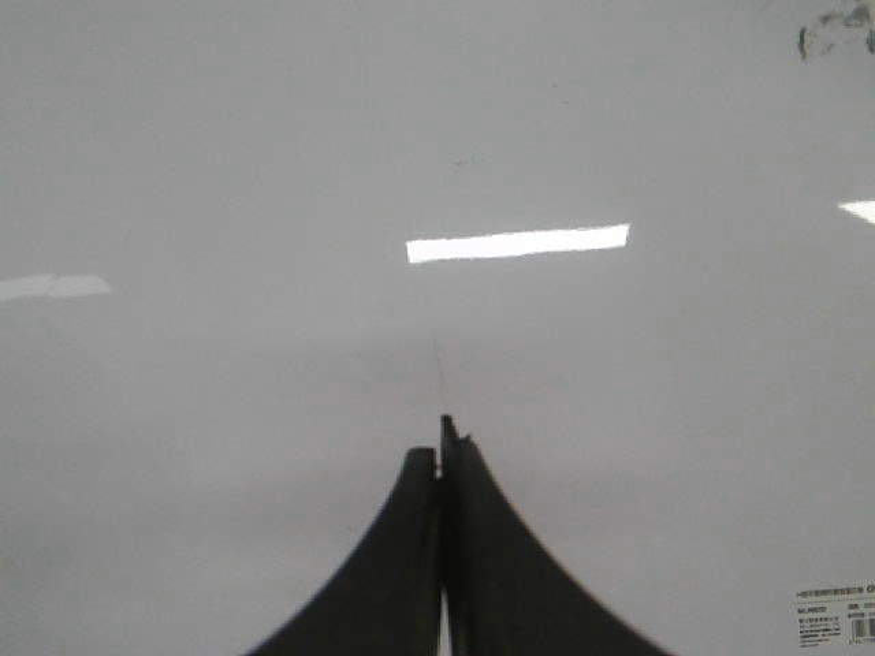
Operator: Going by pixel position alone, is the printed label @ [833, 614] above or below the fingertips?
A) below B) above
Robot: A)
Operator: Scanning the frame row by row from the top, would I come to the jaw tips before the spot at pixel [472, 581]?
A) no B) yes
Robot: B)
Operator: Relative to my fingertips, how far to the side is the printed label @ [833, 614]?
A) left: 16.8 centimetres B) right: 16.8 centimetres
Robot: B)
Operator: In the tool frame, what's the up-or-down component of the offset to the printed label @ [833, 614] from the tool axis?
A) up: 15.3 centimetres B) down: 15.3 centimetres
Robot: B)
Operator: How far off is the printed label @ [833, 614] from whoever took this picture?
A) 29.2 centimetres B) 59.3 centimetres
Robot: A)
